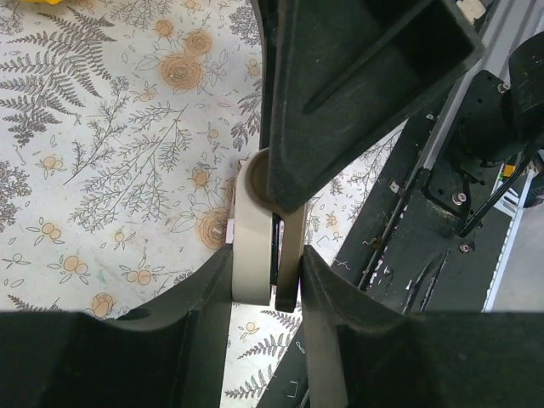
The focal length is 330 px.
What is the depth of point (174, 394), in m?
0.067
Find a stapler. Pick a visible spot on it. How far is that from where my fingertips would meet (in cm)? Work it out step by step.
Where the fingertips would meet: pixel (265, 249), depth ≈ 14.9 cm
Stapler: pixel (252, 255), depth ≈ 13.0 cm
Ahead = object depth − fingertip depth = 13.0 − 14.9 = -1.9 cm
Right of the fingertips ≈ -0.5 cm
Down from the fingertips ≈ 0.0 cm
Straight-line distance = √(ahead² + right² + down²) = √((-1.9)² + (-0.5)² + 0.0²) = 2.0 cm
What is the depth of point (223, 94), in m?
0.345
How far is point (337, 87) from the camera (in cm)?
11.0
